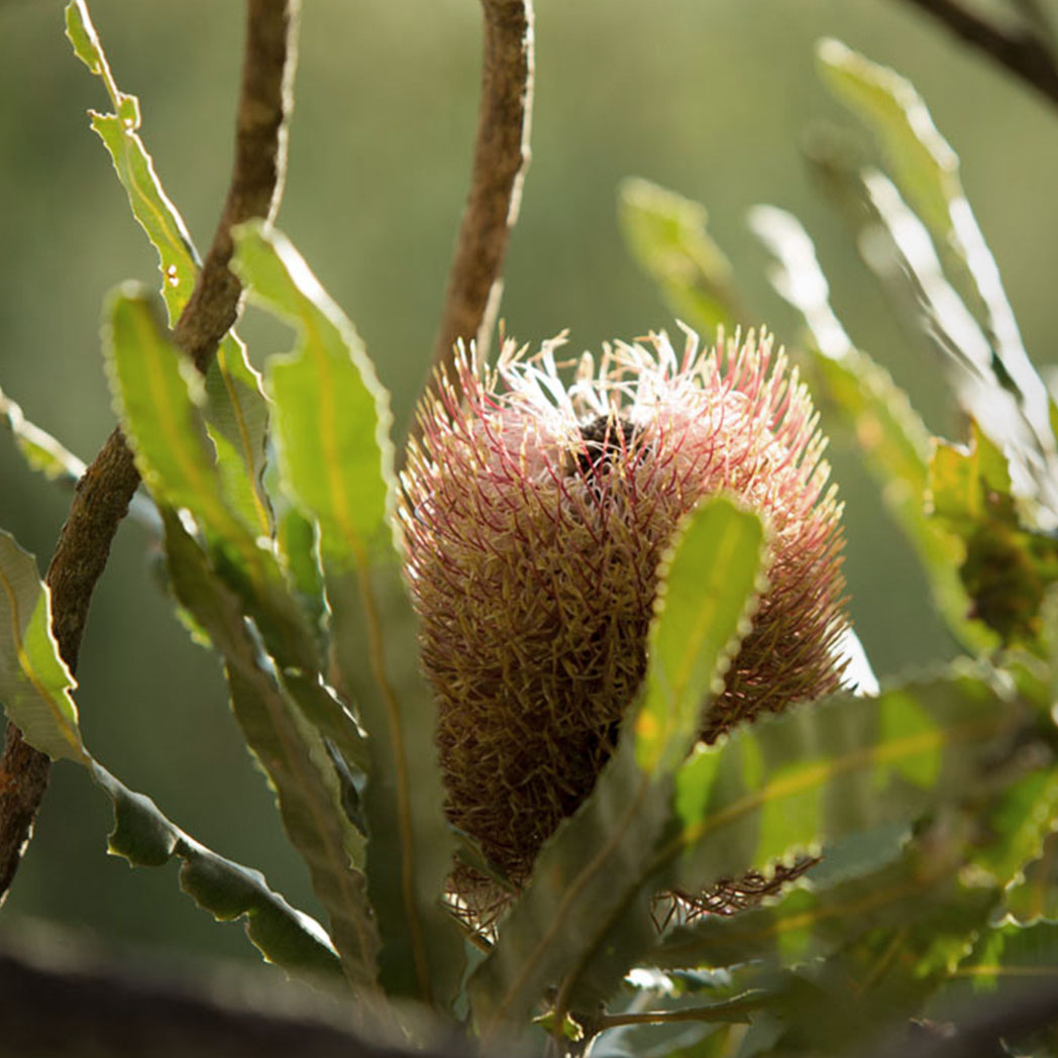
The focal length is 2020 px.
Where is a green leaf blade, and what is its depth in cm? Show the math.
Location: (635, 787)
Endpoints: (521, 1024), (744, 511)
Apparent size = √((744 − 521)² + (1024 − 511)²) = 559 px
Real size ≈ 8.3 cm
Distance from the camera = focal length × real size ÷ apparent size = 2020 × 8.3 ÷ 559 = 30.0 cm
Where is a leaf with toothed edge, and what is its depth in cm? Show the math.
Location: (365, 606)
Endpoints: (281, 236), (444, 1006)
Apparent size = √((444 − 281)² + (1006 − 236)²) = 787 px
Real size ≈ 11.5 cm
Distance from the camera = focal length × real size ÷ apparent size = 2020 × 11.5 ÷ 787 = 29.5 cm
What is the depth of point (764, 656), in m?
0.384
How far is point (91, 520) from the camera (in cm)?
34.6
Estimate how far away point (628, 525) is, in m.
0.386
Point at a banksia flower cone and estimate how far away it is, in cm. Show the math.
Location: (594, 552)
Endpoints: (453, 879), (748, 335)
Apparent size = √((748 − 453)² + (879 − 335)²) = 619 px
Real size ≈ 11.9 cm
Distance from the camera = focal length × real size ÷ apparent size = 2020 × 11.9 ÷ 619 = 38.8 cm
